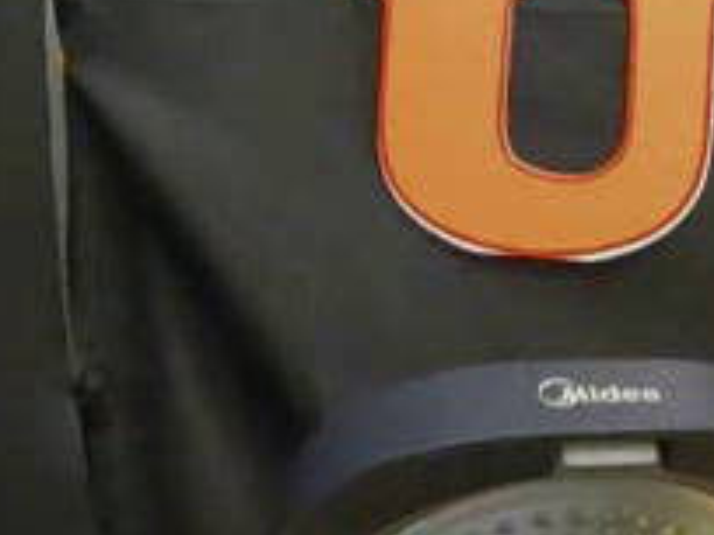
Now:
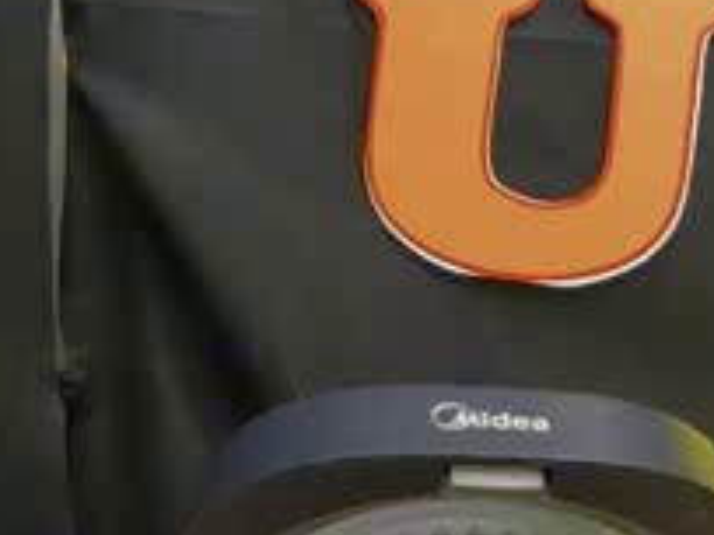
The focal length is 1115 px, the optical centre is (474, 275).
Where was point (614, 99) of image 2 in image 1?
[630, 68]
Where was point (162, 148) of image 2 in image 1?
[167, 142]
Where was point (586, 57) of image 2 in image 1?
[599, 26]
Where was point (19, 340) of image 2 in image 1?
[32, 347]
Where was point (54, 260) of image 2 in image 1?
[62, 262]
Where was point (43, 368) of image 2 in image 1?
[59, 374]
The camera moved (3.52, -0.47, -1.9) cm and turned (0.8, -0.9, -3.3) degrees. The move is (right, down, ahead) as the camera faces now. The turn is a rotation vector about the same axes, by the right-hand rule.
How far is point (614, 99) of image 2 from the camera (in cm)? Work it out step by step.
In image 1: (630, 68)
Lens distortion: too large to triangulate
Estimated depth ≈ 91.4 cm
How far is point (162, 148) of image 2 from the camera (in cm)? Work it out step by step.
In image 1: (167, 142)
Lens distortion: too large to triangulate
Estimated depth ≈ 98.8 cm
